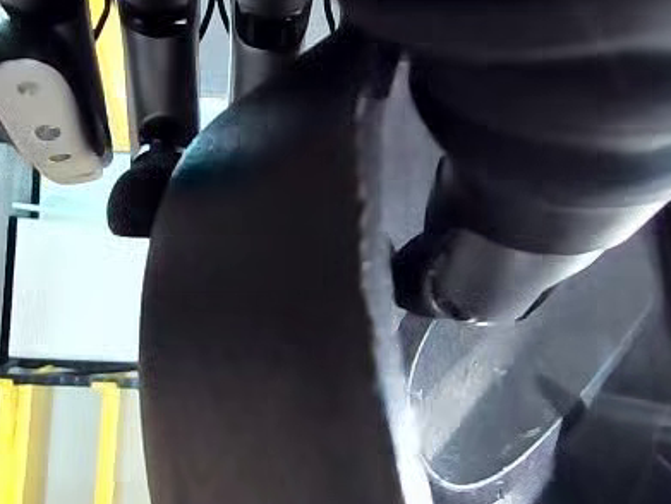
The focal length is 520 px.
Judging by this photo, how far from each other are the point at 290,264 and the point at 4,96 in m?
0.07

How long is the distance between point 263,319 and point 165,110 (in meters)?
0.08

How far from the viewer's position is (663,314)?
0.741 ft

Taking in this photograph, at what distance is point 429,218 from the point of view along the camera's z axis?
9.3 cm

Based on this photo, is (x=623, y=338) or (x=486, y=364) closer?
(x=486, y=364)

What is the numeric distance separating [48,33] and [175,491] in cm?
8.1

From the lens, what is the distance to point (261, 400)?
6.7 cm

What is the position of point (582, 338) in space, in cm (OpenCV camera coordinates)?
(8.7, 3.0, 19.9)

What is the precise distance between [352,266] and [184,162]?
4.0 centimetres

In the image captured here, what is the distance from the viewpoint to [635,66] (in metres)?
0.05

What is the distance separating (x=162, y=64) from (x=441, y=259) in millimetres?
75

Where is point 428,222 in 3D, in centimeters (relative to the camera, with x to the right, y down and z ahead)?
(1.6, -0.5, 9.4)

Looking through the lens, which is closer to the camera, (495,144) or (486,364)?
(495,144)

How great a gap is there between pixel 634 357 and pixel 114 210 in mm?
198

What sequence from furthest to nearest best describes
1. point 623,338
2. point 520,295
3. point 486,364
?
point 623,338 → point 486,364 → point 520,295

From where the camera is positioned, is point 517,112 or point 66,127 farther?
point 66,127

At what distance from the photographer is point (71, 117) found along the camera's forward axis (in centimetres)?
10.6

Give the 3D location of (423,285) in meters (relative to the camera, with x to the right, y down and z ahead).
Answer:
(0.015, 0.006, 0.095)

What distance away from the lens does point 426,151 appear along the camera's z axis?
100 mm

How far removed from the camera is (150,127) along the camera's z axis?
0.411ft

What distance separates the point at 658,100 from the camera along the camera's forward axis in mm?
51

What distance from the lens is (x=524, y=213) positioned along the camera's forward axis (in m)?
0.07

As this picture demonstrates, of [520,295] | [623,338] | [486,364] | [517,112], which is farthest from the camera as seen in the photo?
[623,338]
